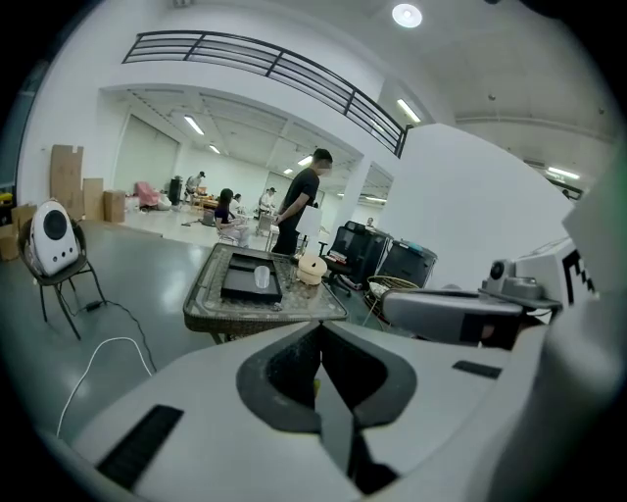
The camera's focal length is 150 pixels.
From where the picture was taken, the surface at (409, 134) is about 2.63 m away.
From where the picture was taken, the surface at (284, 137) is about 2.96 m away.
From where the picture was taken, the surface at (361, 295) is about 2.32 m away.
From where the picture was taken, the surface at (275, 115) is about 2.18 m away.
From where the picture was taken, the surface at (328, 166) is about 1.48 m away.
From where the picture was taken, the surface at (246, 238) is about 2.57 m away.
